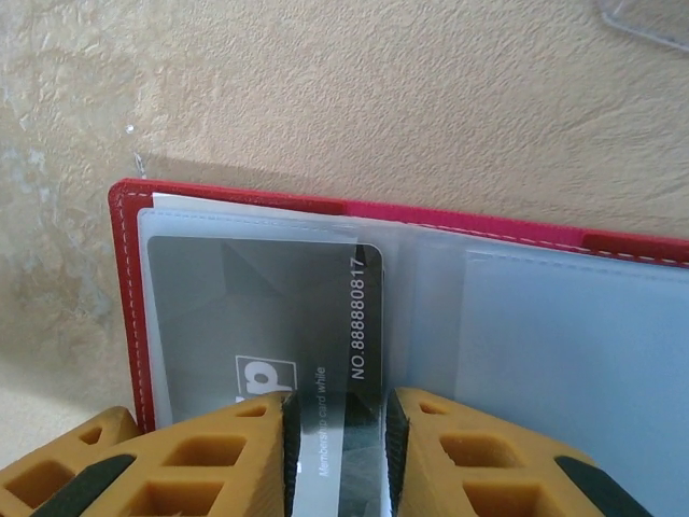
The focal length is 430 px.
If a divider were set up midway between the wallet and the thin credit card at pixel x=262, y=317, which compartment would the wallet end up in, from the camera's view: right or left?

Right.

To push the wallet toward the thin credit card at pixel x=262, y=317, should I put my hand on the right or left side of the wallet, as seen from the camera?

Right.

